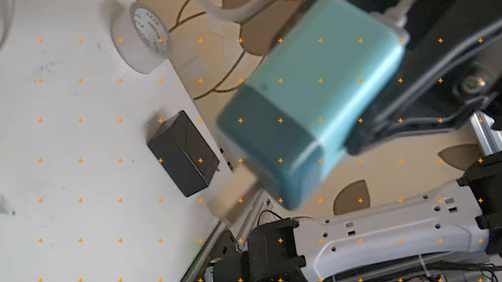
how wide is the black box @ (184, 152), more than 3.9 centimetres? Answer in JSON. {"answer": true}
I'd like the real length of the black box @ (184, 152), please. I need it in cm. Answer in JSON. {"answer_cm": 10.9}
